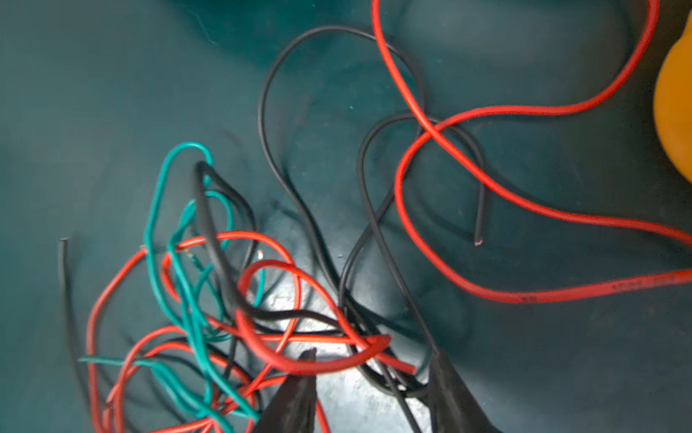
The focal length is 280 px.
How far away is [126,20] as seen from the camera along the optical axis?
0.19 metres

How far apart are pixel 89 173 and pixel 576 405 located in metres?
0.29

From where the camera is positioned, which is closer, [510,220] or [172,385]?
[510,220]

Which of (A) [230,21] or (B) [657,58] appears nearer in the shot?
(B) [657,58]

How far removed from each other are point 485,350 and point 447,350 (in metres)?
0.02

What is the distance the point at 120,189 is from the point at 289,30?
138 millimetres

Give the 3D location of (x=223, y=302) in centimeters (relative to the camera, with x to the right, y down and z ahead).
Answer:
(-6.7, 4.4, 16.5)

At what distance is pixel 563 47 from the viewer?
0.12 metres

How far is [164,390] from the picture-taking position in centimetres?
17.5

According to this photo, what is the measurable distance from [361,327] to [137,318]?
13.6cm

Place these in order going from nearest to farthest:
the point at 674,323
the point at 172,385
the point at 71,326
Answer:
the point at 674,323
the point at 172,385
the point at 71,326

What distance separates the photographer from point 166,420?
0.571ft

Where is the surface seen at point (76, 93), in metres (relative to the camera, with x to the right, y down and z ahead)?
(-0.178, -0.077, 0.202)

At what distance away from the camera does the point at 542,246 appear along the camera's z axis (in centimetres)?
11.9

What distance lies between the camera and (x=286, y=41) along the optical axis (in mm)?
158

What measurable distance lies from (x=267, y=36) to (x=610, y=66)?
0.561 feet

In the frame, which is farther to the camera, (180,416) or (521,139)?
(180,416)

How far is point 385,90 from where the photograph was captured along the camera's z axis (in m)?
0.14

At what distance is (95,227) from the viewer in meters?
0.19

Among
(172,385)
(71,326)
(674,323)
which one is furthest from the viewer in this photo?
(71,326)

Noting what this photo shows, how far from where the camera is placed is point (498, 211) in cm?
12.5

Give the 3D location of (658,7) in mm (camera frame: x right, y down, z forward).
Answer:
(134, -84, 106)

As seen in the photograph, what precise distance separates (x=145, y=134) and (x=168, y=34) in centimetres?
6.0
